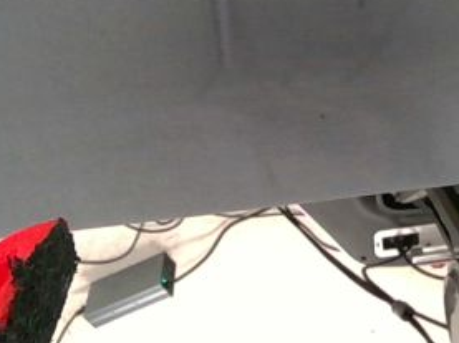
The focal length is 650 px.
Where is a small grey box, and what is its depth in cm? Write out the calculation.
Position in the image: (128, 289)
Endpoints: (83, 310), (174, 270)
Size in pixels = √((174 − 83)² + (310 − 270)²) = 99 px
Real size ≈ 22.5 cm
Distance from the camera = focal length × real size / size in pixels = 650 × 22.5 / 99 = 147.7 cm
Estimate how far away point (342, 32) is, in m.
0.218
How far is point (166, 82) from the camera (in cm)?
22.3
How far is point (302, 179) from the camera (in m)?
0.249
